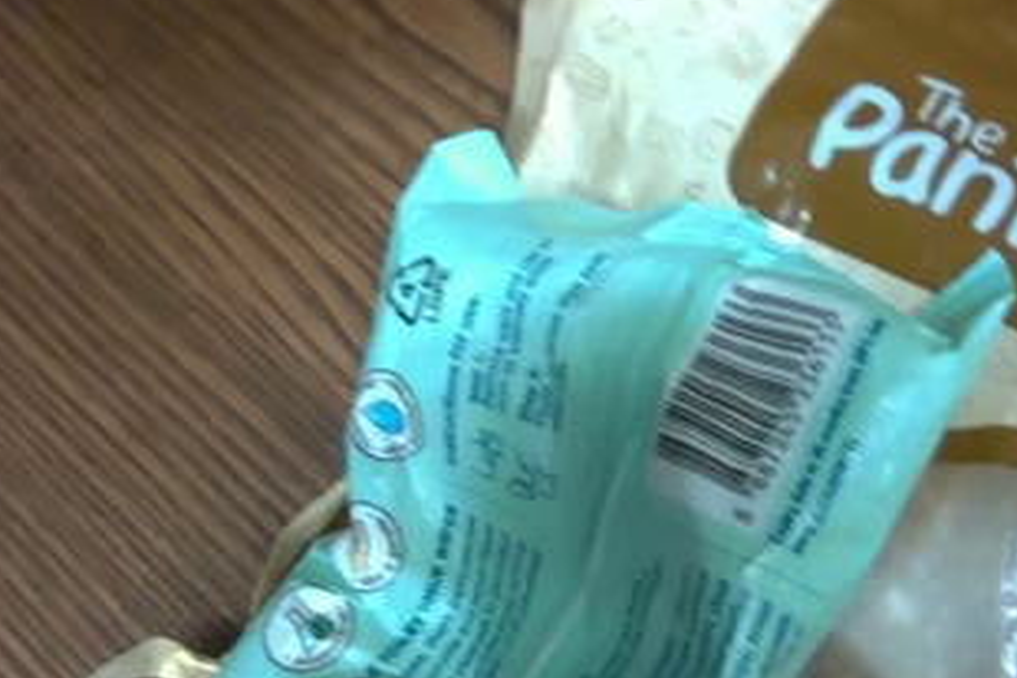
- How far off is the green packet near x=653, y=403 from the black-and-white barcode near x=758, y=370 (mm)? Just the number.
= 12
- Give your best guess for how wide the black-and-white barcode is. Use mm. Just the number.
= 13
